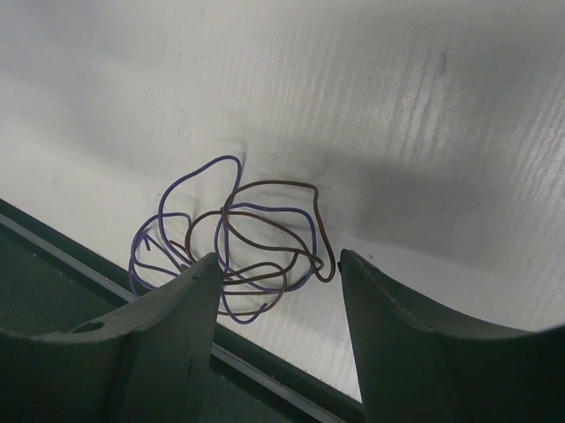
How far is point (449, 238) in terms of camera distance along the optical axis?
145mm

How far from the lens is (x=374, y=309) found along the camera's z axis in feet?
0.314

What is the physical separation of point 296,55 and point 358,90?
0.110 ft

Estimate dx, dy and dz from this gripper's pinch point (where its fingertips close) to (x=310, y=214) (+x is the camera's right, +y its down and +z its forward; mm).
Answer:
(15, -17, 22)

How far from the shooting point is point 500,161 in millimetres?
129

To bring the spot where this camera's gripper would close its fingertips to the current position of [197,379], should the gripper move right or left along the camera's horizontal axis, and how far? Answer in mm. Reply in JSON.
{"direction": "left", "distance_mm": 25}

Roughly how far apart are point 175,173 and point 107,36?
0.296 feet

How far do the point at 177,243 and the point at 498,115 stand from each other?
18.3 cm

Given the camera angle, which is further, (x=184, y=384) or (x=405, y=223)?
(x=405, y=223)

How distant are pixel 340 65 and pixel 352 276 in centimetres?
8.9

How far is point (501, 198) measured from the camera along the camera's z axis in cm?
13.2

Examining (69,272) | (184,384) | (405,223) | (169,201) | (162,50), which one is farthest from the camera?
(69,272)

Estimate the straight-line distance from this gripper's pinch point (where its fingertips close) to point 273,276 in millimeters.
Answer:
43

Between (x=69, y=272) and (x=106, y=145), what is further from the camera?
(x=69, y=272)

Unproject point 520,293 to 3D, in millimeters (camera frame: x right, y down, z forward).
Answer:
(96, 32, 138)

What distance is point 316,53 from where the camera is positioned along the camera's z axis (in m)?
0.150

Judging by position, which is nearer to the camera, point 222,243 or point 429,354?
point 429,354

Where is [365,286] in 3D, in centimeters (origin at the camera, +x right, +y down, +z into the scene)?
(2.6, 2.2, 10.5)

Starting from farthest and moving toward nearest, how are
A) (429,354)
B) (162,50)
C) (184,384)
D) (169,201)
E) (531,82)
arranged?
(169,201) > (162,50) > (531,82) > (184,384) > (429,354)

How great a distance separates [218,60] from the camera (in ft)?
0.569

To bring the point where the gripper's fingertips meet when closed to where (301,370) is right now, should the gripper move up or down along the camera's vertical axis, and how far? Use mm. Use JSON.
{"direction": "down", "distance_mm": 75}

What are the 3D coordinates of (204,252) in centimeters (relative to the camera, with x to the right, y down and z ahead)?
(-4.8, 2.4, 21.2)

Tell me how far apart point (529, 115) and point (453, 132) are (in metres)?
0.025

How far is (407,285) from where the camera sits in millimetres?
158

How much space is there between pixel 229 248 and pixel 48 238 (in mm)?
191

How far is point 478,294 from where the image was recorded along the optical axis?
0.477 ft

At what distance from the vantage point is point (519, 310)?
14.0cm
